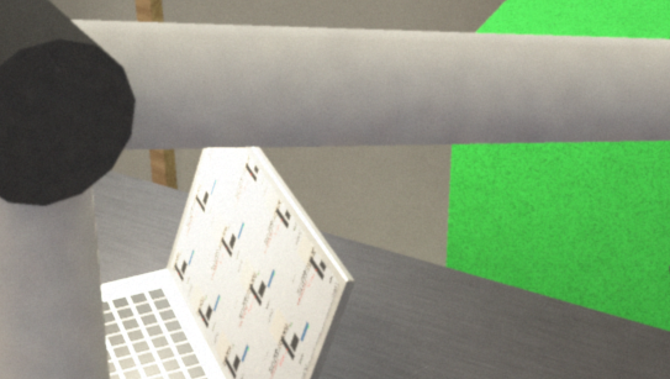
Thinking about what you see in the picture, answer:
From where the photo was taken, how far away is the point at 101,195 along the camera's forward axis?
61.51 inches

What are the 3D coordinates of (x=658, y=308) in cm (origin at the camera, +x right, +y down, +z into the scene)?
(42.4, 15.5, 178.6)

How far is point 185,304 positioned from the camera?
1369mm

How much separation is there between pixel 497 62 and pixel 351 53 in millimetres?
87

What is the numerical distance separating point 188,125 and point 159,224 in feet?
2.95

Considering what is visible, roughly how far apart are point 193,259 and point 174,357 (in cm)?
11.0

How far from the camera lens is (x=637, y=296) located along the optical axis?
70.57 inches

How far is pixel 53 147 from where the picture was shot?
58.2cm

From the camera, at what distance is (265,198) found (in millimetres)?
1230

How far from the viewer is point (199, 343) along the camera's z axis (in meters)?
1.32

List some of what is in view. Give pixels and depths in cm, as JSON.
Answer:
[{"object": "laptop", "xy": [216, 338], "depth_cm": 129.6}]

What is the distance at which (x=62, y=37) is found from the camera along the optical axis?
22.13 inches

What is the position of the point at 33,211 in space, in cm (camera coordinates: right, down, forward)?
(-13.5, 1.0, 60.8)

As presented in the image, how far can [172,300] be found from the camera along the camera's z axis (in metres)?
1.38

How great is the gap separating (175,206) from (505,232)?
510mm
